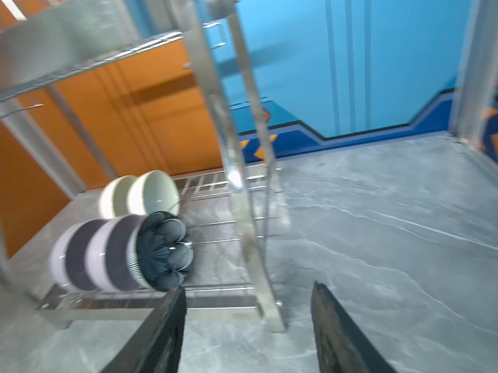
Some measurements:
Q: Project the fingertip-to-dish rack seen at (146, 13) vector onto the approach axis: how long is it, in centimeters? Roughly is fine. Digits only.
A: 11
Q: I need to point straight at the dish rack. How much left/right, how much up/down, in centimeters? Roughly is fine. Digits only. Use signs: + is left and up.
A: (7, 11)
